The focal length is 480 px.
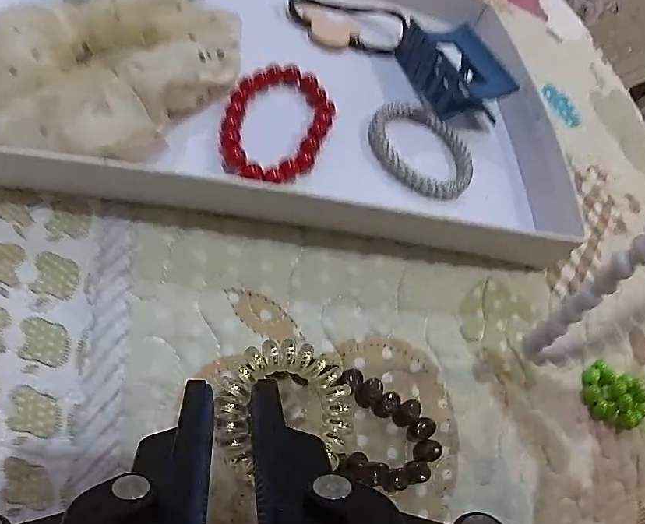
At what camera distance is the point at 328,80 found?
24.9 cm

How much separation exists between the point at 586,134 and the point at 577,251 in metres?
0.13

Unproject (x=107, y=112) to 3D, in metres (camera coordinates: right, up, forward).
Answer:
(-0.079, 0.057, 0.160)

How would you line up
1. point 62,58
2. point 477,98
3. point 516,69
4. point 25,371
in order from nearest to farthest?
point 25,371
point 62,58
point 477,98
point 516,69

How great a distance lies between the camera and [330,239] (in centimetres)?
20.9

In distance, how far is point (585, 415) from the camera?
0.22 meters

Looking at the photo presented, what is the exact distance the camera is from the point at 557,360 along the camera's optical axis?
0.23 m

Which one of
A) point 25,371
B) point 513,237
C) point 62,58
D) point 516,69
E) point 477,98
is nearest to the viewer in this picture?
point 25,371

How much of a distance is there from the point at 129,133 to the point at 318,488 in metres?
0.14

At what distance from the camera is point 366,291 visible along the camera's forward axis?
20.5 centimetres

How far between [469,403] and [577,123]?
0.27m

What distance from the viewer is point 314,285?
0.646ft

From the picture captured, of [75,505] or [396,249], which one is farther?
[396,249]

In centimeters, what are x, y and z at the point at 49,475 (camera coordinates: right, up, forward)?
(-9.0, -7.3, 13.1)

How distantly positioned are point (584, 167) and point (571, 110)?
0.209ft

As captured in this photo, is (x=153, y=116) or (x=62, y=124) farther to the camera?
(x=153, y=116)

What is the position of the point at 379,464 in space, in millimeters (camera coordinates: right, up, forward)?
(24, -76, 171)

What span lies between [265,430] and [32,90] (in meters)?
0.16

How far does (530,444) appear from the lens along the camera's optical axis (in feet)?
0.67

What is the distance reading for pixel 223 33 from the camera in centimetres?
21.5

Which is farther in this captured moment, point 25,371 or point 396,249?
point 396,249

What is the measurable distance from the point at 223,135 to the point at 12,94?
92 mm

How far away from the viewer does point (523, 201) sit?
0.27m
